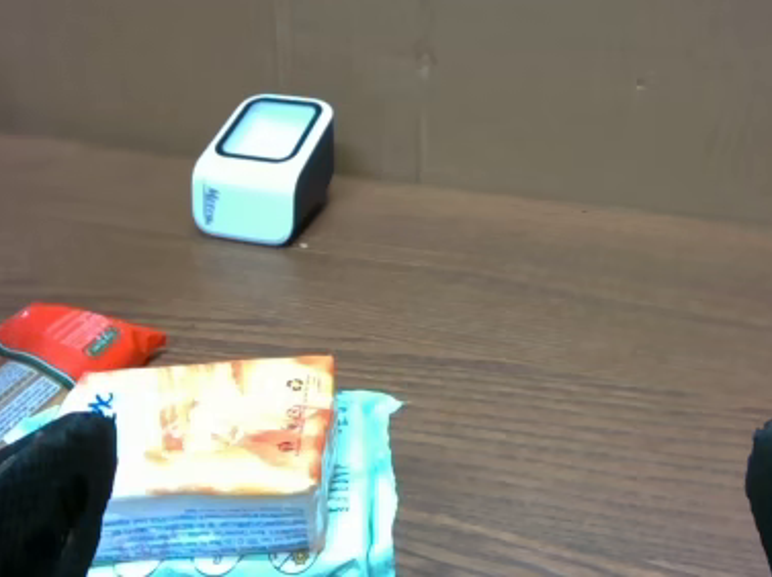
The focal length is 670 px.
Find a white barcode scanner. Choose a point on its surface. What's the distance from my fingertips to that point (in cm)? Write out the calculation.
Where the fingertips would meet: at (433, 449), depth ≈ 9.5 cm
White barcode scanner: at (265, 166), depth ≈ 52.2 cm
Forward = object depth - fingertip depth = 52.2 - 9.5 = 42.7 cm
Right of the fingertips ≈ -13.3 cm
Down from the fingertips ≈ -6.6 cm
Straight-line distance = √(forward² + right² + down²) = √(42.7² + (-13.3)² + (-6.6)²) = 45.2 cm
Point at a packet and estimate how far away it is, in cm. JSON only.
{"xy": [60, 342], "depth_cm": 35.8}
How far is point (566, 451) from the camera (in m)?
0.344
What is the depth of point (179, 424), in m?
0.173
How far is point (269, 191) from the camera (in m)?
0.511
